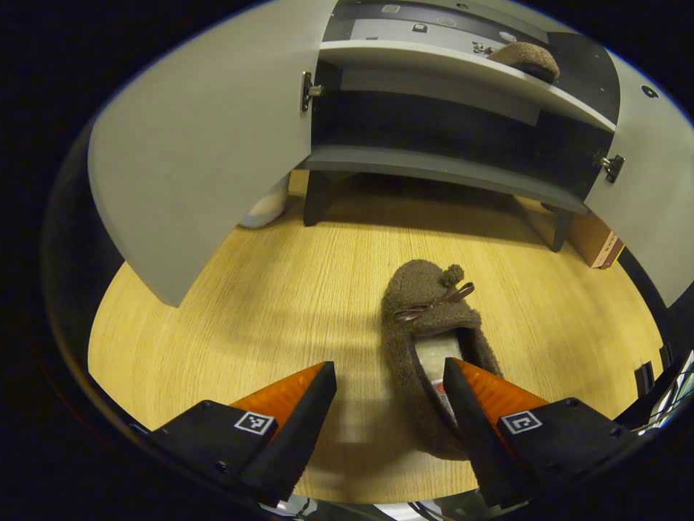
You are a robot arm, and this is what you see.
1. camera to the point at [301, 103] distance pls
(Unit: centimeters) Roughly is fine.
Maybe 19 centimeters.
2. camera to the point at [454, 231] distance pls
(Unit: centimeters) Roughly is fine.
Maybe 34 centimeters.
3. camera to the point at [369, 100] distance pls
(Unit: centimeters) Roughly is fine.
Maybe 37 centimeters.
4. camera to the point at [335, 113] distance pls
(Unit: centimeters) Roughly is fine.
Maybe 40 centimeters.
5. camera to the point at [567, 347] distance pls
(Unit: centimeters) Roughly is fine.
Maybe 17 centimeters.
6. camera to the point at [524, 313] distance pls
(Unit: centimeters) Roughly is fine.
Maybe 22 centimeters.
